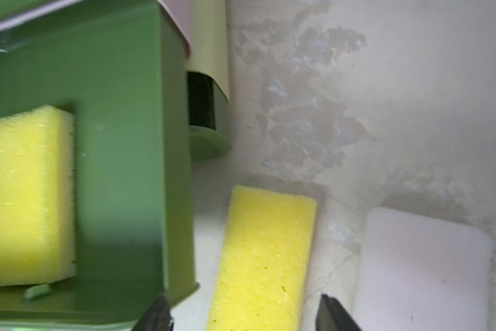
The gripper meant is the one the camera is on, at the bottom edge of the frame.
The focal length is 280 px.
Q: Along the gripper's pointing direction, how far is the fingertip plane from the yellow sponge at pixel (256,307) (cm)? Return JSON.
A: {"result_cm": 7.9}
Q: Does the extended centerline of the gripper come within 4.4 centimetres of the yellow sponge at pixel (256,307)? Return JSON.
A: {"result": false}
